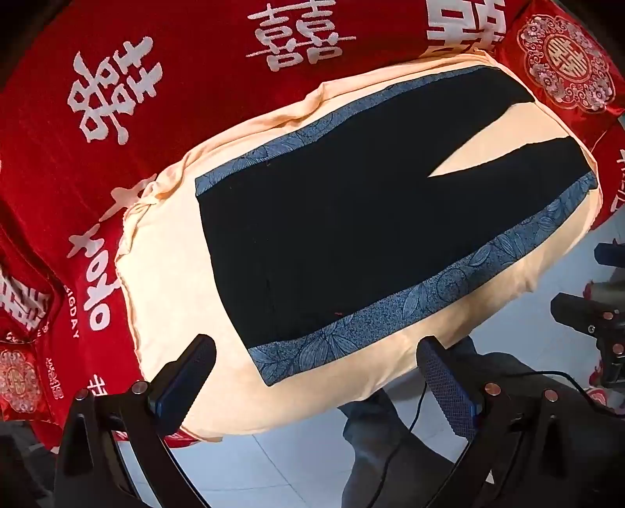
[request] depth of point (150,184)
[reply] 0.379 m
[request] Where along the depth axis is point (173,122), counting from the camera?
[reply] 0.313 m
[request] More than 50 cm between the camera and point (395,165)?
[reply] no
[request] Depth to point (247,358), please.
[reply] 0.323 m
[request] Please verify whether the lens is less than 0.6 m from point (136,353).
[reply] yes
